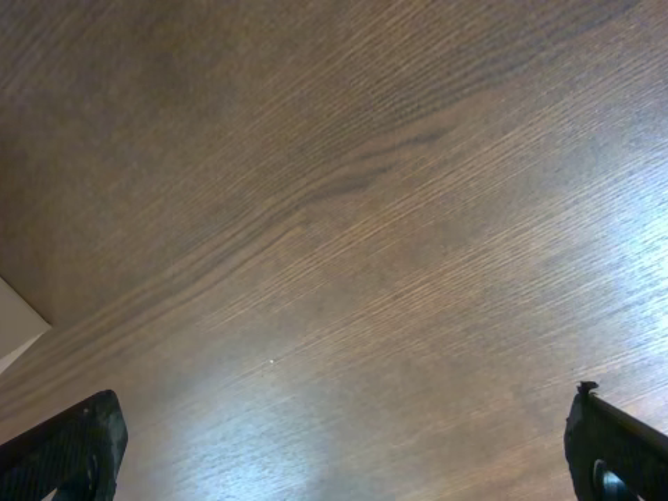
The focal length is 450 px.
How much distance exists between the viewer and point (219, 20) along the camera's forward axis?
0.843ft

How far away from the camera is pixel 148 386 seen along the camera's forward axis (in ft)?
1.21

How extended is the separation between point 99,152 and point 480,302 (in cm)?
26.8

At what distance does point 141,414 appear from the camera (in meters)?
0.38

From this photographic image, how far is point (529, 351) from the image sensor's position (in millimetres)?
293

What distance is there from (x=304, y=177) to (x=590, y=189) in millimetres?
167

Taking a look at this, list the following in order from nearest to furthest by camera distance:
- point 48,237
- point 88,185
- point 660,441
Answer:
point 660,441 → point 88,185 → point 48,237

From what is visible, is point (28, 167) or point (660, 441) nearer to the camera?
point (660, 441)

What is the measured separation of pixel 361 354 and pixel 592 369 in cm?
15.3

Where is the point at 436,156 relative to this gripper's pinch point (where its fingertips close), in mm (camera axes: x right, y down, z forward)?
(57, -89, 166)

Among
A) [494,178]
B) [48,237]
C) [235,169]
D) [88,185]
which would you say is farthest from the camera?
[48,237]

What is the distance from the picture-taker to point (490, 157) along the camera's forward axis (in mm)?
255

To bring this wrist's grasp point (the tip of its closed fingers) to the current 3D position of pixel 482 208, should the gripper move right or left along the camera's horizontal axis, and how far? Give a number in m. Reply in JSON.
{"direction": "right", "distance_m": 0.086}

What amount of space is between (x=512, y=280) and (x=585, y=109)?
106 millimetres

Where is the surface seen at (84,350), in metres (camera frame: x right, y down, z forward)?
(-0.200, 0.080, 0.367)

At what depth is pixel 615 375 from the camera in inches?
11.33

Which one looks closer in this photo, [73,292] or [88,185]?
[88,185]

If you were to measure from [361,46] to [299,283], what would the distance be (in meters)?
0.15

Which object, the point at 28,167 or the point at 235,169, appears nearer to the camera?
the point at 235,169

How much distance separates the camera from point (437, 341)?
11.94 inches

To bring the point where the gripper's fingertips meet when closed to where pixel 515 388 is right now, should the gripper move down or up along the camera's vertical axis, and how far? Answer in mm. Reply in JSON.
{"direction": "down", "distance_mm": 60}

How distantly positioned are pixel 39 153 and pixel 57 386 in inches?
7.85

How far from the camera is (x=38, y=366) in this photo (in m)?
0.38

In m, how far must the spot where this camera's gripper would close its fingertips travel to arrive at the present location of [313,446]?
0.29

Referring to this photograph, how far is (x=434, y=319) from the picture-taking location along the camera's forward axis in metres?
0.30

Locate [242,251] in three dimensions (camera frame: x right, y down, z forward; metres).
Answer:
(-0.061, 0.000, 0.307)

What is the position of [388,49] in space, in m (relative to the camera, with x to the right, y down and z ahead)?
(0.030, -0.110, 0.245)
